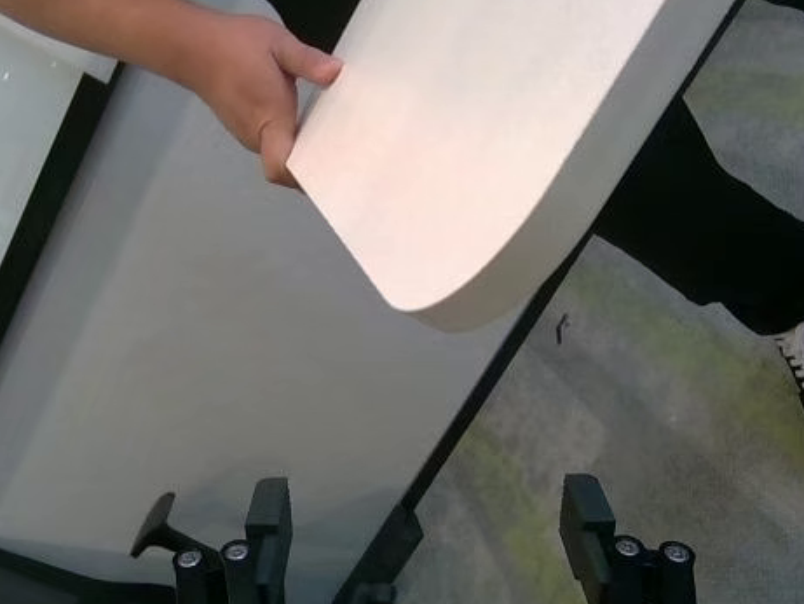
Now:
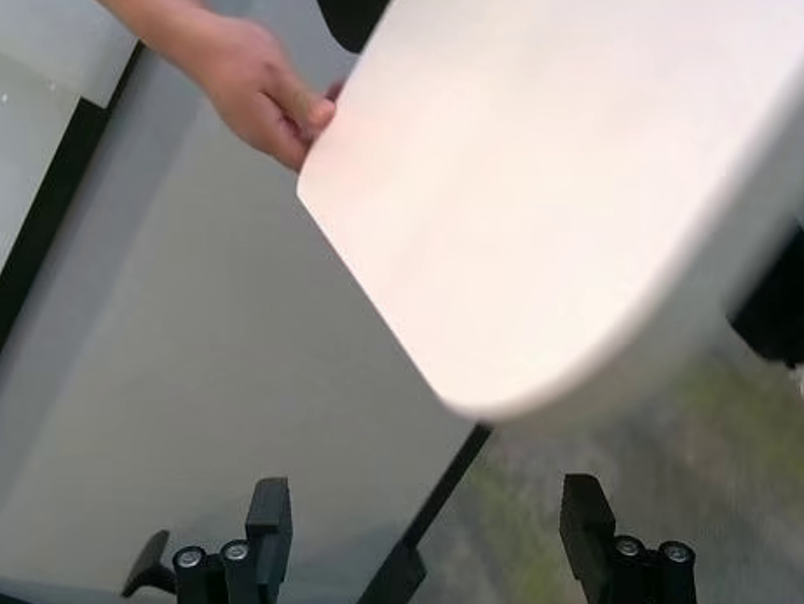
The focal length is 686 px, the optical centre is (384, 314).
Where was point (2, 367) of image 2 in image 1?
[10, 338]
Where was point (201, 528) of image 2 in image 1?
[205, 492]
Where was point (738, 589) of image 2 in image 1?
[715, 539]
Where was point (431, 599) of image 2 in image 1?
[428, 559]
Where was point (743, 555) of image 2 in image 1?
[720, 508]
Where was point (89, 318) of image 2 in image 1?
[94, 290]
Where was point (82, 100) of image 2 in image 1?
[85, 75]
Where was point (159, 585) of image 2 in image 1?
[165, 545]
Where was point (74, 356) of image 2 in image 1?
[79, 327]
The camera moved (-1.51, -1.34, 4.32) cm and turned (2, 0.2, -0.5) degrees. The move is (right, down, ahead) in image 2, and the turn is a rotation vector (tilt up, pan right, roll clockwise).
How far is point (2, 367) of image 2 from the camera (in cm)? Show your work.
Same point in image 1: (10, 338)
Lens distortion: small
With the camera's turn undone = (10, 338) rotated by (-2, -0.2, 0.5) degrees = (6, 359)
Disparity in y = 359 − 367 = -8 px, too small to triangulate
Estimated depth ≈ 139.9 cm
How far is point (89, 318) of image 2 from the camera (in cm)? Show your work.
Same point in image 1: (94, 290)
Lens distortion: small
With the camera's turn undone = (94, 290) rotated by (-2, -0.2, 0.5) degrees = (91, 311)
Disparity in y = 311 − 318 = -7 px, too small to triangulate
Estimated depth ≈ 141.0 cm
